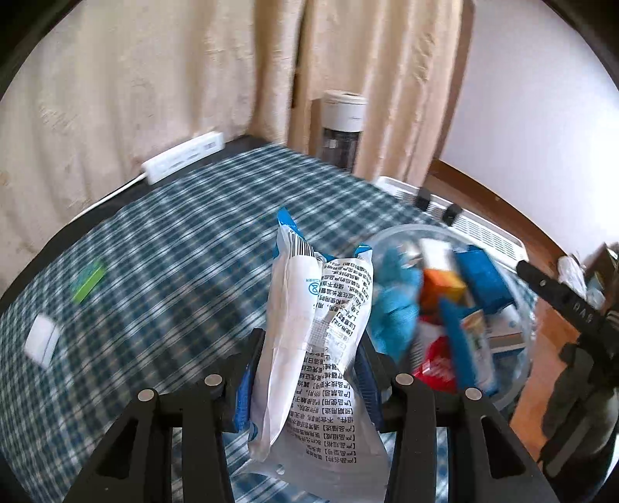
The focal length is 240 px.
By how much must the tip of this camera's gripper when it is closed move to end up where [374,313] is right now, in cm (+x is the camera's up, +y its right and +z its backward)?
(0.3, 4.8, -4.6)

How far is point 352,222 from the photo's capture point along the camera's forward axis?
1.015 ft

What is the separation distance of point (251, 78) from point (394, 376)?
1.917 feet

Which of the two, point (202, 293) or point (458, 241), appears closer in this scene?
point (202, 293)

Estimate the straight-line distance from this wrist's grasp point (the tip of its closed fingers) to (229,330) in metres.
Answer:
0.11

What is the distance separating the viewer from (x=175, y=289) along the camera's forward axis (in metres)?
0.23

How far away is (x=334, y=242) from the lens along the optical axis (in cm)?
28.4

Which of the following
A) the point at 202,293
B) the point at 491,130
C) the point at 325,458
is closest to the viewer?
the point at 325,458

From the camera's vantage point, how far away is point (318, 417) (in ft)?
0.25

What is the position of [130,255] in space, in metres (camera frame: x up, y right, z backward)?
(0.023, -0.243, -0.253)

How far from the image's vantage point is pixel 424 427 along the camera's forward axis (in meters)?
0.05

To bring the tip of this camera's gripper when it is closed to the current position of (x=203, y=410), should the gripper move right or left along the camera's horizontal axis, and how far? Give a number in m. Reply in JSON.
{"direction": "left", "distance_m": 0.032}

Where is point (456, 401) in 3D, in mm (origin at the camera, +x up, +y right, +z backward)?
(-45, 50, -62)

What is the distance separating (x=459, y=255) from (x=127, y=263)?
408 millimetres

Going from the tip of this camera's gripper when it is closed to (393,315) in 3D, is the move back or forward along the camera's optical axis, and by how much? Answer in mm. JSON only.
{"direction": "forward", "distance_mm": 37}

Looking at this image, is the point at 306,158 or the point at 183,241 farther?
the point at 306,158

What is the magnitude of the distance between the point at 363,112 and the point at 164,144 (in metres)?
0.48

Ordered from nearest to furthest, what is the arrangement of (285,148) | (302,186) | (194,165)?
1. (302,186)
2. (194,165)
3. (285,148)

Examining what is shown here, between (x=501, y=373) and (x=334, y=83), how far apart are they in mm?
740

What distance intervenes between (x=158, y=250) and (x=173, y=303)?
9.4cm

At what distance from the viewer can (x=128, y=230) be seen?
0.28 m

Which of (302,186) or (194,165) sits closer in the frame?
(302,186)

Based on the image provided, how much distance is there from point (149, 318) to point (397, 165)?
1.13 metres

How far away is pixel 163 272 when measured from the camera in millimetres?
240

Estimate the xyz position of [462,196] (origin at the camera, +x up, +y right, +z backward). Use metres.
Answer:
(0.765, 1.535, -1.981)

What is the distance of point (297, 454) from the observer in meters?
0.07

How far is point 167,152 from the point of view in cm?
37.0
